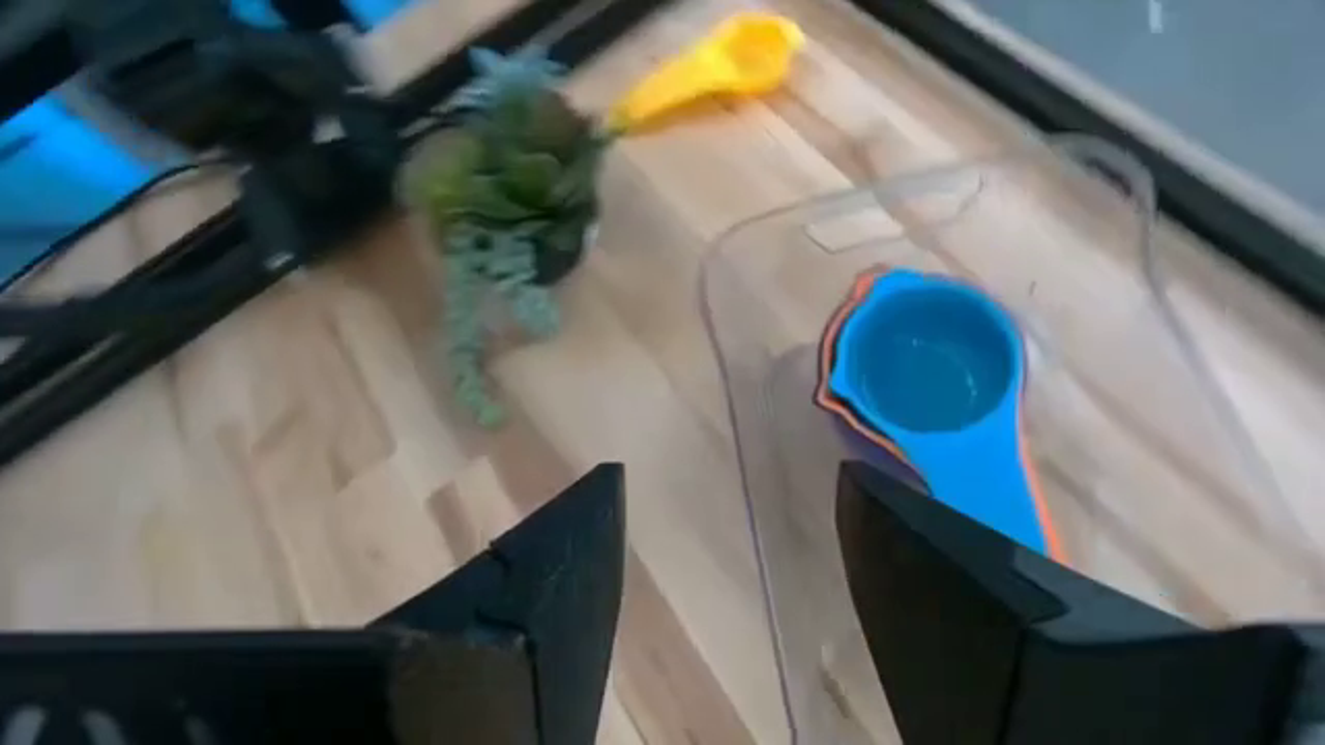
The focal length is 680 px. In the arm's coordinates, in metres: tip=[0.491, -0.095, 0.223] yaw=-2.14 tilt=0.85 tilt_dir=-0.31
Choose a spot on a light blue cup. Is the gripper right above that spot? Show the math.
Light blue cup: at (932, 363)
Spot straight below the gripper: (836, 627)
Gap right in the image ≈ 0.056 m
Gap up in the image ≈ 0.112 m
Image right, in the arm's axes = (cos(yaw), sin(yaw)) = (cos(-2.14), sin(-2.14)) = (-0.539, -0.842)
Image up, in the arm's axes = (-sin(yaw), cos(yaw)) = (0.842, -0.539)
Move = gap right × image right + gap up × image up = 0.056 × (-0.539, -0.842) + 0.112 × (0.842, -0.539) = (0.064, -0.108) m
Target = tip + move = (0.491, -0.095) + (0.064, -0.108) = (0.555, -0.203) m
Distance to move = √(0.064² + (-0.108)²) = 0.126 m
Lined up (within 0.02 m)? 0.126 ≥ 0.02, so no
